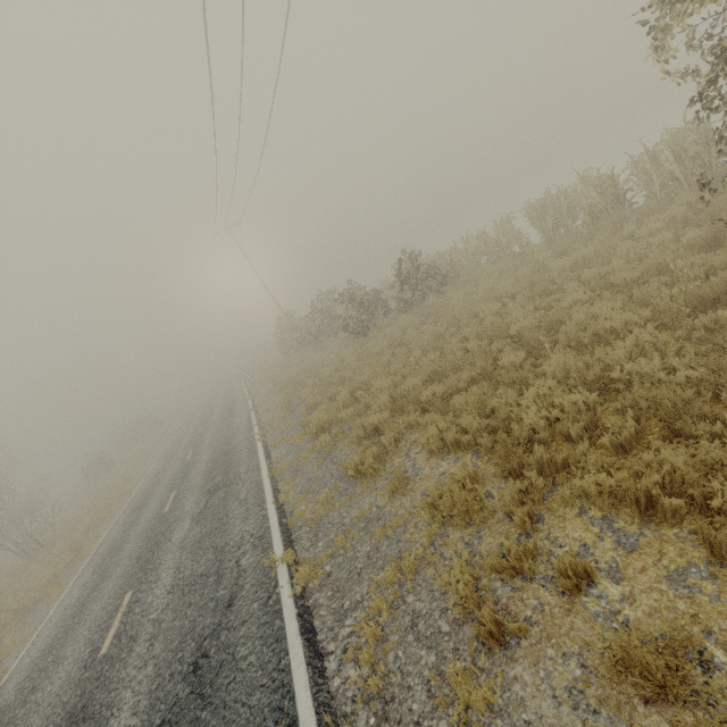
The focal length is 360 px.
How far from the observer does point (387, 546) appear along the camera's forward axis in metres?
5.16

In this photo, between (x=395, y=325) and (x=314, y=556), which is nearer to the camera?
(x=314, y=556)

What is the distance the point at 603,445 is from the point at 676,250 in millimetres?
5537

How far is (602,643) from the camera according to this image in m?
2.88

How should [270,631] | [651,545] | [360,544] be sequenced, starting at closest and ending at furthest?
[651,545]
[270,631]
[360,544]

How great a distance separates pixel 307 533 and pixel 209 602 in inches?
74.5

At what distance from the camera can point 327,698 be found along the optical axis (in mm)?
3707

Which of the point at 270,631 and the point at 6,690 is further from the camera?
the point at 6,690

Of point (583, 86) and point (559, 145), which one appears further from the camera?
point (583, 86)

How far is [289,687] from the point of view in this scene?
3.95 metres

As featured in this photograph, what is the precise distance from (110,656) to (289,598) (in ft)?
13.1

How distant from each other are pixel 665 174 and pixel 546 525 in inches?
452

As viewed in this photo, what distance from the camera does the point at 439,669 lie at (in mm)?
3400

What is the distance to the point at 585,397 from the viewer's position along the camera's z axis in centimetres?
520

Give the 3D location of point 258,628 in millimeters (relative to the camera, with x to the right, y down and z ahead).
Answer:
(-1437, 3628, 4973)

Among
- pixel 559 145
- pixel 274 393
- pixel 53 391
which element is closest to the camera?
pixel 274 393

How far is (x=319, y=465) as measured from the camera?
890cm

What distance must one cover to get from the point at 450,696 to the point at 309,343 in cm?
2581

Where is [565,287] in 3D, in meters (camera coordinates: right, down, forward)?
(5.10, -1.91, 9.20)

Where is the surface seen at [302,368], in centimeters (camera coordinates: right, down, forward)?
(-363, 31, 2170)

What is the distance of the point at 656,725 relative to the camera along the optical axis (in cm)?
237
